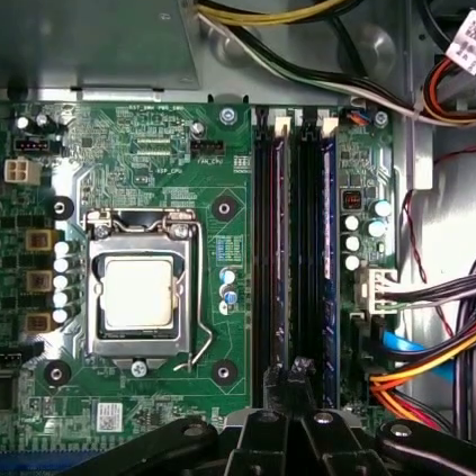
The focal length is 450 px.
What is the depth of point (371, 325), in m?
0.193
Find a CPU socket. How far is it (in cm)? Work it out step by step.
Pixel: (140, 294)
Endpoints: (144, 209), (144, 358)
Apparent span = 358 - 209 = 149 px
True span ≈ 6.6 cm
Depth = focal length · true span / apparent span = 450 · 6.6 / 149 = 19.9 cm
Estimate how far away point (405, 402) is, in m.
0.174
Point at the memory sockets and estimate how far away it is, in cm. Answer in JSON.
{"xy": [295, 241], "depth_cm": 20.2}
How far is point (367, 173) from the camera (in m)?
0.210
